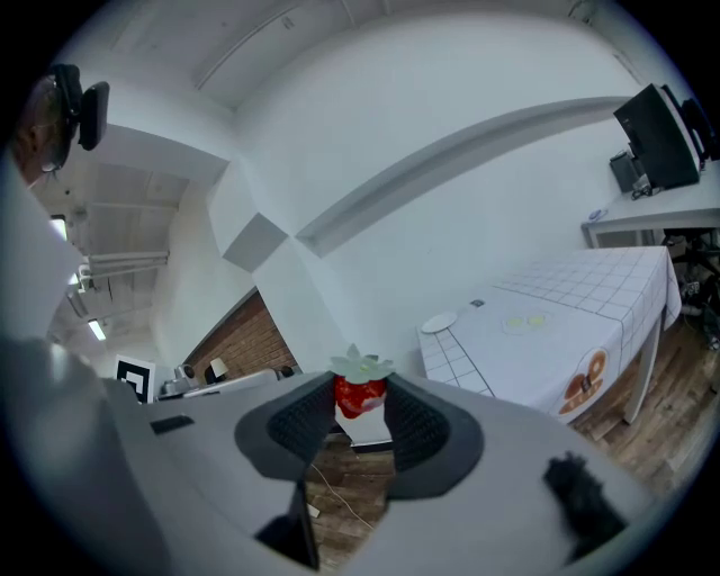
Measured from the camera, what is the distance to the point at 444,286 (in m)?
0.827

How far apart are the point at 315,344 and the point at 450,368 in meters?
0.718

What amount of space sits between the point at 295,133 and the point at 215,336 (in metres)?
2.121

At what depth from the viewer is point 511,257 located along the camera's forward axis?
695mm

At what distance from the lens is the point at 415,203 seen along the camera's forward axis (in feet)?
2.663

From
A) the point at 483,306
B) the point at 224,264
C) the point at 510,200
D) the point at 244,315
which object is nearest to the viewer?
the point at 483,306

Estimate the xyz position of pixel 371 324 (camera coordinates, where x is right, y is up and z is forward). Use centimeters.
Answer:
(6.5, -22.5, 97.8)

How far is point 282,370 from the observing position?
1.023 meters

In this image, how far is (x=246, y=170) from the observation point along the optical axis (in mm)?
764

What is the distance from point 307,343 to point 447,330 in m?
0.723

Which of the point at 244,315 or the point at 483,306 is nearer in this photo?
the point at 483,306

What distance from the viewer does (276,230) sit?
0.812 metres

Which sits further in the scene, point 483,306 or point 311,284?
point 311,284

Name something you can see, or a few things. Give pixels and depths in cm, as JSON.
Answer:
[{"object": "plate", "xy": [438, 323], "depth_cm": 65.0}, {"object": "red strawberry", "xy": [362, 396], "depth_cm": 9.4}]

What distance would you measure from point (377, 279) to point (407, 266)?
0.180m

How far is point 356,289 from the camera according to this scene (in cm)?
97.7

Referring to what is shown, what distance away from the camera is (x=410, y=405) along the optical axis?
0.077 m

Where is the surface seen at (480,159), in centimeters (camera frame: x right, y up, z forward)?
(63.8, 67.4, 66.3)
